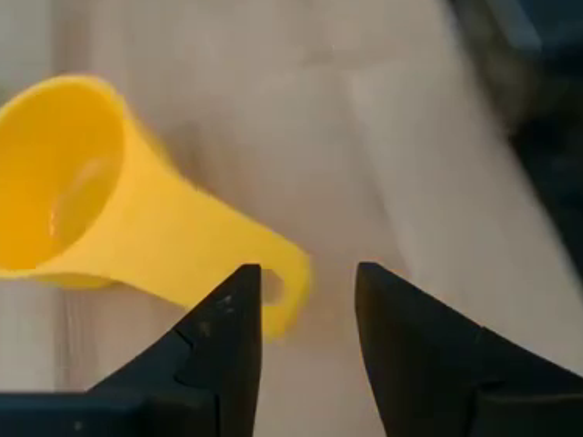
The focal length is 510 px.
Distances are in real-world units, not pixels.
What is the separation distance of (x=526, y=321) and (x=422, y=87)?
0.088m

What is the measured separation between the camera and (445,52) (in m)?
0.188

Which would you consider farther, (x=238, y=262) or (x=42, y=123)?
(x=42, y=123)

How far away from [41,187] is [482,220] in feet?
0.517

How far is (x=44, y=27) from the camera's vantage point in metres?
0.270

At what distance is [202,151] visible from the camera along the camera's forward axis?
206 millimetres

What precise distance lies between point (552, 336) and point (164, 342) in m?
0.120

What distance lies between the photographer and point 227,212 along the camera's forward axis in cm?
14.7

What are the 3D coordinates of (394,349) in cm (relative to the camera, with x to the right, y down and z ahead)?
(1.7, 2.2, 8.5)

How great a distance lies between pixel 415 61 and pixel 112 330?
0.154 m

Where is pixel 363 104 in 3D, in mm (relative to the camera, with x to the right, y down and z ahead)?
(27, -43, 191)

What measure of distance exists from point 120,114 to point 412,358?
124mm

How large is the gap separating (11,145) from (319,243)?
0.115 meters

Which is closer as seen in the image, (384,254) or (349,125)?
(384,254)

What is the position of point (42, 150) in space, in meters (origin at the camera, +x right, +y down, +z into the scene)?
(-0.093, -0.025, 0.181)

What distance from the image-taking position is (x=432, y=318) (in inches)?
3.15

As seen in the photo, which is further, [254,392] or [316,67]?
[316,67]

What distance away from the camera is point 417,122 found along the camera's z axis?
0.596 ft

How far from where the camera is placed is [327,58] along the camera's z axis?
203 millimetres

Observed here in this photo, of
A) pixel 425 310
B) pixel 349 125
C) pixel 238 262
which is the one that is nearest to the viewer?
pixel 425 310

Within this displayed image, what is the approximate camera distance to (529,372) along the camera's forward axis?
0.209 ft

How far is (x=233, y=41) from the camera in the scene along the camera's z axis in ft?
0.729

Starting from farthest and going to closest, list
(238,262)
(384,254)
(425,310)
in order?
(384,254), (238,262), (425,310)
